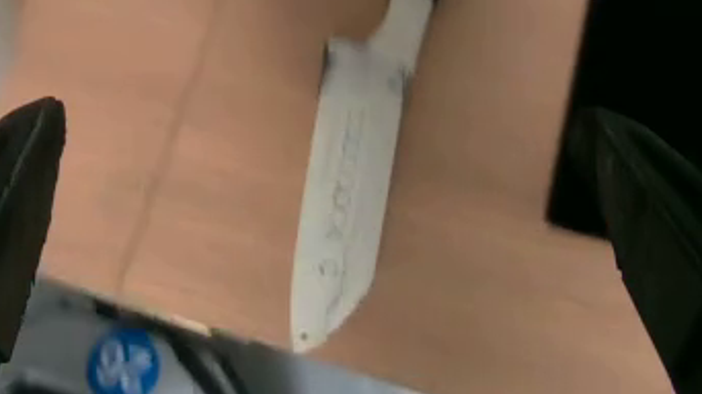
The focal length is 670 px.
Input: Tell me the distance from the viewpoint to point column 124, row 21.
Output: 367 mm
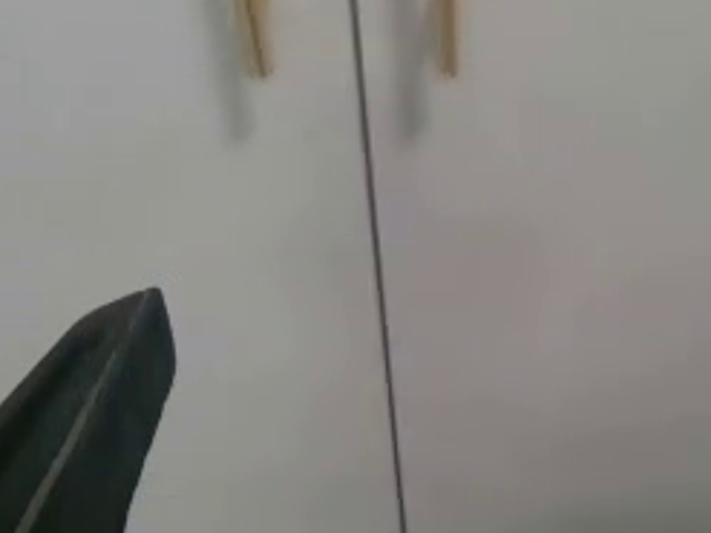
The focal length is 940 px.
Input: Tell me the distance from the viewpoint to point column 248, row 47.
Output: 428 mm
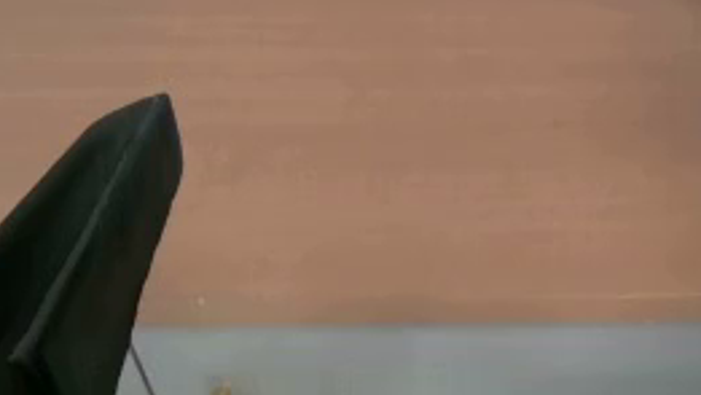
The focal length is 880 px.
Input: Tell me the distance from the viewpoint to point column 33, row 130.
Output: 492 mm
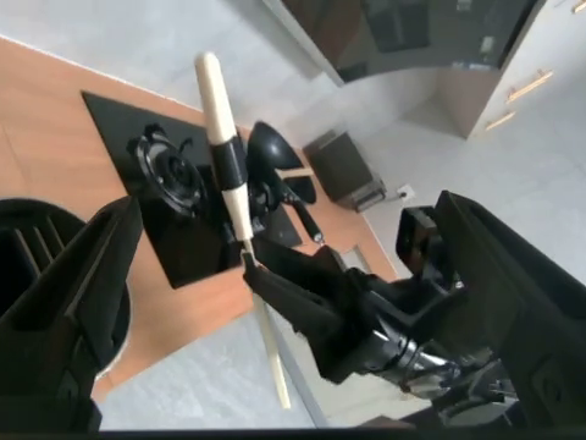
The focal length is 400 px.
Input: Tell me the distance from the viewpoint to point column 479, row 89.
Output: 1586 mm
